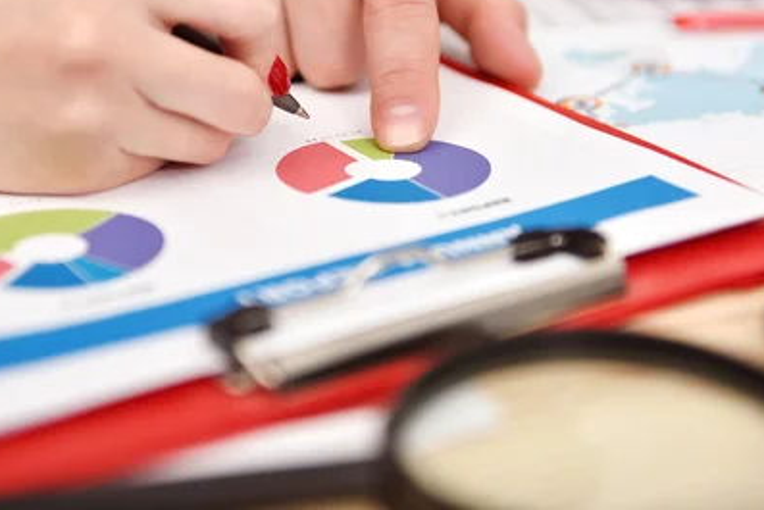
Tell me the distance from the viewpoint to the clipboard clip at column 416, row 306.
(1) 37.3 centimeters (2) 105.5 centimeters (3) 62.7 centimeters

(1) 37.3 centimeters

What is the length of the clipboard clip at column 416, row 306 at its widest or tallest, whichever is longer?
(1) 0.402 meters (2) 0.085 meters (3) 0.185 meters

(2) 0.085 meters

